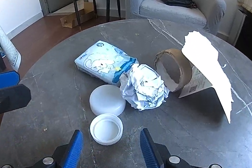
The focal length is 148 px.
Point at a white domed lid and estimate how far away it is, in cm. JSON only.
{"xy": [108, 103], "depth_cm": 15.1}
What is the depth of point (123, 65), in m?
0.18
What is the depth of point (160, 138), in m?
0.14
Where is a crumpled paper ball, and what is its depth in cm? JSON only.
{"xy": [143, 86], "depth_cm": 13.4}
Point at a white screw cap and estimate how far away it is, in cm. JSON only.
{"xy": [106, 128], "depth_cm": 13.8}
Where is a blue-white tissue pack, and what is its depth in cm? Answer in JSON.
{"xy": [104, 64], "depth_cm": 18.4}
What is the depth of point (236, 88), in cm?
16.8
